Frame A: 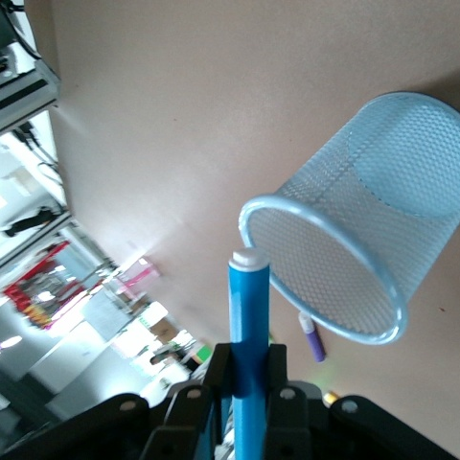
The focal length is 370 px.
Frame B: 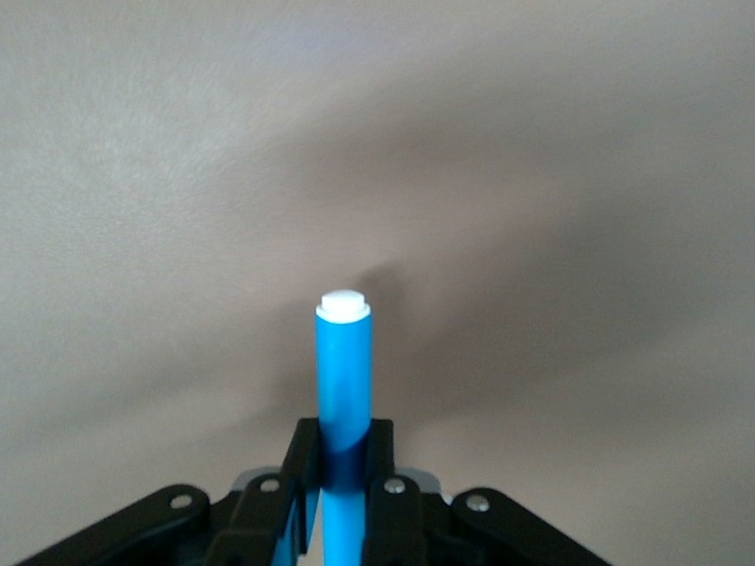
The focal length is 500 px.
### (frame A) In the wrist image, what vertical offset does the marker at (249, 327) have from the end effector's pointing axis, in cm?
2.7 cm up

